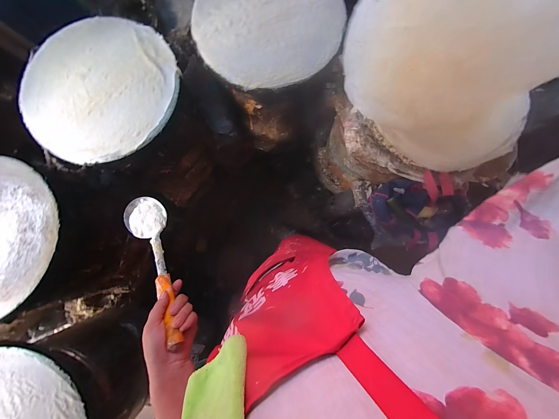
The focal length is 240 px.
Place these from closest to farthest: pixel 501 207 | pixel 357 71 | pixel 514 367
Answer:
pixel 514 367 < pixel 501 207 < pixel 357 71

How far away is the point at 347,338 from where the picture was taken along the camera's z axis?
0.674ft

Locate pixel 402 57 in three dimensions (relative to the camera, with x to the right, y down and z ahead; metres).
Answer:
(0.209, -0.259, 0.401)

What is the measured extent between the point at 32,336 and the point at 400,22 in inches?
58.50

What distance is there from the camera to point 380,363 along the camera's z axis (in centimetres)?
18.0

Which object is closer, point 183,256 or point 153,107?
point 153,107

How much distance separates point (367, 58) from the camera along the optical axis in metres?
0.46

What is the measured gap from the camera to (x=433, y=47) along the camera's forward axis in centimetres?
35.8

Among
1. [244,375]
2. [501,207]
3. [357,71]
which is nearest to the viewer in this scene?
[244,375]

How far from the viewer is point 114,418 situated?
58.8 cm

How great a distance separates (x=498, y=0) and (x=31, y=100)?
3.005ft

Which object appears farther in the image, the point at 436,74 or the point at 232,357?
the point at 436,74

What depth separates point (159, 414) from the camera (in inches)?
13.26

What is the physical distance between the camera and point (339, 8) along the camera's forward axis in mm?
586

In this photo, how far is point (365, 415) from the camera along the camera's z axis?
0.500 feet

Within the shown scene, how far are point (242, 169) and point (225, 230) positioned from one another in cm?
36.1

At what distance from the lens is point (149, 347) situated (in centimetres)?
35.5

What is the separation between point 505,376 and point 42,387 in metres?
0.76

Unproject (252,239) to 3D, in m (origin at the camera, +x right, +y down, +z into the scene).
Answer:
(-0.158, 0.176, 1.368)

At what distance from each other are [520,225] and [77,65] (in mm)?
874

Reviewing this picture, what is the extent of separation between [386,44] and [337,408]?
0.53 metres

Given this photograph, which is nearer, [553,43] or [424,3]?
[553,43]

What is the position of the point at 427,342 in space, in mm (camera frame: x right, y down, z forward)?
(117, 105, 187)
